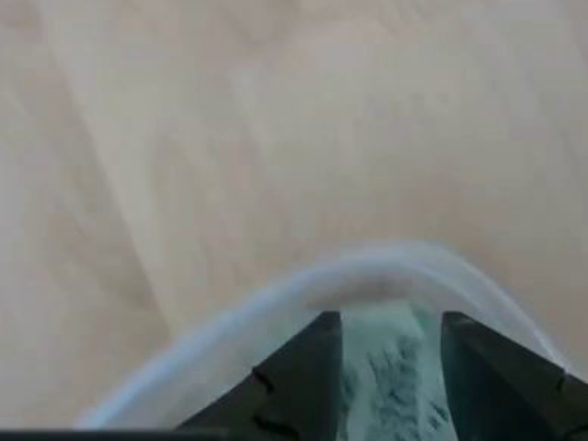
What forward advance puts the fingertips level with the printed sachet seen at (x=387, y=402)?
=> 0.7 in.
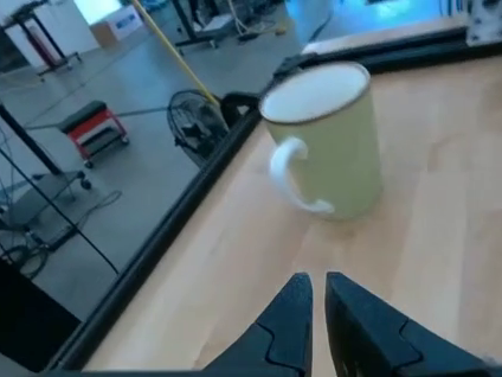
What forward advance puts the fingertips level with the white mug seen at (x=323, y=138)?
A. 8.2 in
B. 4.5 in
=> A
